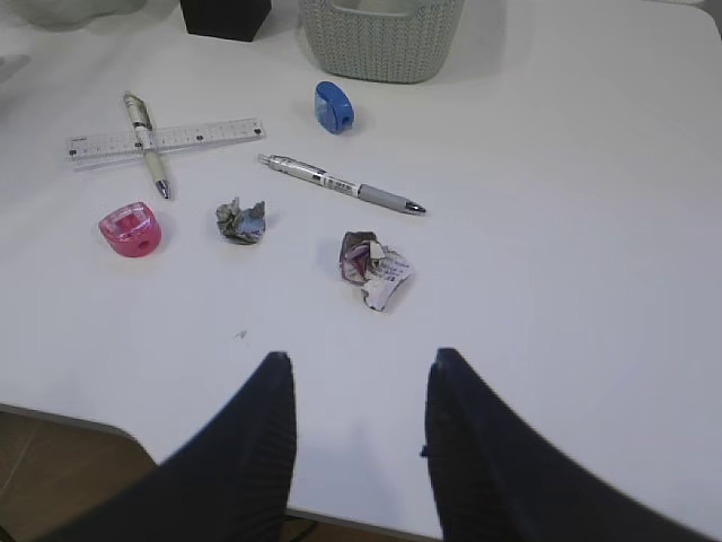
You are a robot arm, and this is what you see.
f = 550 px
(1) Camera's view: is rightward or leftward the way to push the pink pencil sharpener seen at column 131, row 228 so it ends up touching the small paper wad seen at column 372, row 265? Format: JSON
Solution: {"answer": "rightward"}
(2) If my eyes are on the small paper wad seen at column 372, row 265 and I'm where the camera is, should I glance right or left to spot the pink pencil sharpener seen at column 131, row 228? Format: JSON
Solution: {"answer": "left"}
